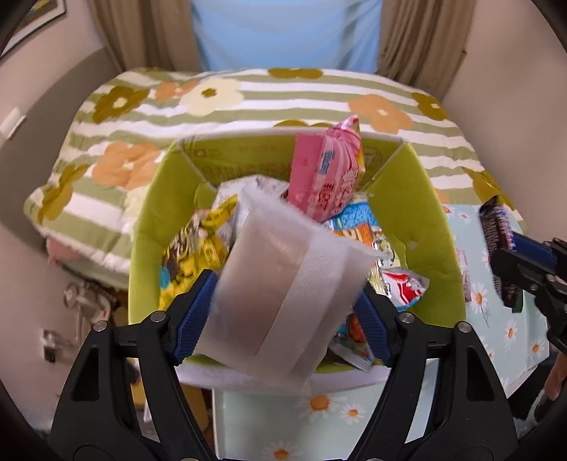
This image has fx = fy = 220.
**Question:** Give a pixel on the pink packet, and its distance along the optical axis in millimetres. Don't guess: give "null" if it isn't shown.
**Answer:** (326, 174), 200 mm

**Question:** How far is the green cardboard box at (418, 220) from me, looking through this camera? Use a full sentence. Don't guess: give "null" if it isn't shown.
**Answer:** From the lens, the green cardboard box at (418, 220) is about 229 mm away.

**Question:** At which pixel can you see a translucent white packet, and how far away, in millimetres? Don't guess: give "null" if it isn't shown.
**Answer:** (284, 294), 96 mm

**Question:** i need the depth for point (405, 61)
Use a full sentence.
**Answer:** As far as I can tell, point (405, 61) is 928 mm from the camera.

